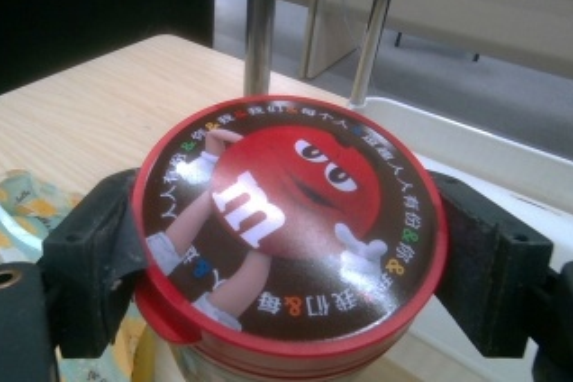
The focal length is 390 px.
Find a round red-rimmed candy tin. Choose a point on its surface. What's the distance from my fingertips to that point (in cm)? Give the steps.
Where the fingertips would meet: pixel (271, 188), depth ≈ 11.2 cm
Round red-rimmed candy tin: pixel (291, 220), depth ≈ 7.9 cm
Ahead = object depth - fingertip depth = 7.9 - 11.2 = -3.3 cm
Right of the fingertips ≈ 0.1 cm
Down from the fingertips ≈ 0.4 cm
Total distance = sqrt(ahead^2 + right^2 + down^2) = sqrt((-3.3)^2 + 0.1^2 + 0.4^2) = 3.3 cm
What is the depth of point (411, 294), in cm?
7.1
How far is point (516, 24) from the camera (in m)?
1.35
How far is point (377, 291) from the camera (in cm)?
7.1
